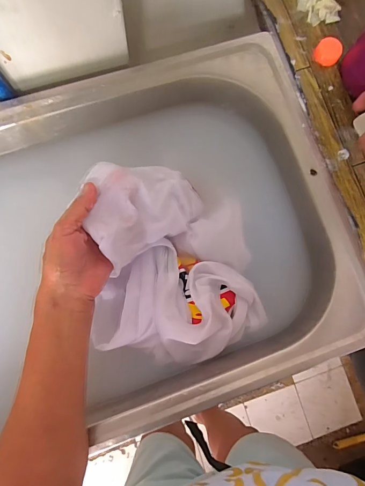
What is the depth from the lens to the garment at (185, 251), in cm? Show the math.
Edges: (166, 168), (166, 363)
True span parallel to the image plane: about 22.8 cm
Apparent span = 363 - 168 = 195 px
Focal length: about 320 px
Distance from the camera = focal length * true span / apparent span = 320 * 22.8 / 195 = 37.4 cm
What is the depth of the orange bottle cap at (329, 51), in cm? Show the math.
Edges: (328, 36), (328, 67)
True span parallel to the image plane: about 3.9 cm
Apparent span = 67 - 36 = 31 px
Distance from the camera = focal length * true span / apparent span = 320 * 3.9 / 31 = 40.3 cm
